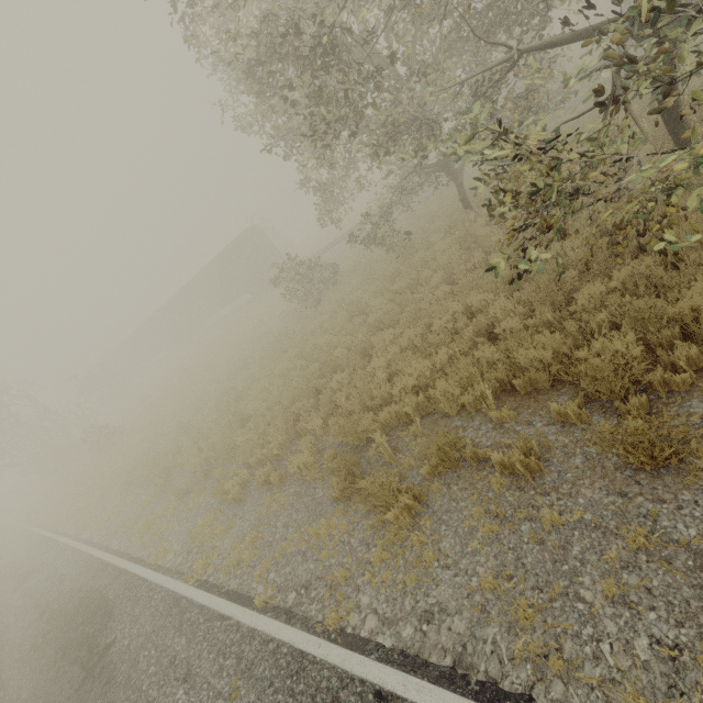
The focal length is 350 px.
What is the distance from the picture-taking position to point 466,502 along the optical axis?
453 cm

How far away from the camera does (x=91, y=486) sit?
1759cm

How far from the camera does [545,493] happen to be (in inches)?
157

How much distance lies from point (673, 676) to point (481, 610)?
1.46 metres

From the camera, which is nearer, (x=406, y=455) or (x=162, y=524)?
(x=406, y=455)

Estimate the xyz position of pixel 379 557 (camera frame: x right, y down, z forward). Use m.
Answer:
(0.37, 2.73, 4.65)

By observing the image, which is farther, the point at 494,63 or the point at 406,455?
the point at 494,63

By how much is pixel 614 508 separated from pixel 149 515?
469 inches

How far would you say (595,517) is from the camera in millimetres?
3521

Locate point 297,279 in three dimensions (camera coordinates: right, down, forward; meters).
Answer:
(-2.51, -3.32, 16.20)

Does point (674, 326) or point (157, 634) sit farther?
point (157, 634)

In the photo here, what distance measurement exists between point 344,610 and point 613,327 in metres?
5.51

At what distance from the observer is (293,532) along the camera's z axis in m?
6.14

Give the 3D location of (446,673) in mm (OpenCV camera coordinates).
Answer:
(881, 2988, 3258)

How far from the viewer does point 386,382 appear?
26.1ft

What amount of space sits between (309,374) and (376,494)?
6.08 meters

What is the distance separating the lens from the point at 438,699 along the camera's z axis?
309 cm

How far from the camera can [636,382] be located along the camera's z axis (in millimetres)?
4398

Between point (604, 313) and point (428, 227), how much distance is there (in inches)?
398

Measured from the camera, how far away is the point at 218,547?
7.23 m

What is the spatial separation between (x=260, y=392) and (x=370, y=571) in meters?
9.13

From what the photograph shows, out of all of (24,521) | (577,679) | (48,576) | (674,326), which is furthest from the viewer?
(24,521)

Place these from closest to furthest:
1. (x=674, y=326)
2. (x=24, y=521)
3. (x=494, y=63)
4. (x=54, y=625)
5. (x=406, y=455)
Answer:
(x=674, y=326)
(x=406, y=455)
(x=494, y=63)
(x=54, y=625)
(x=24, y=521)
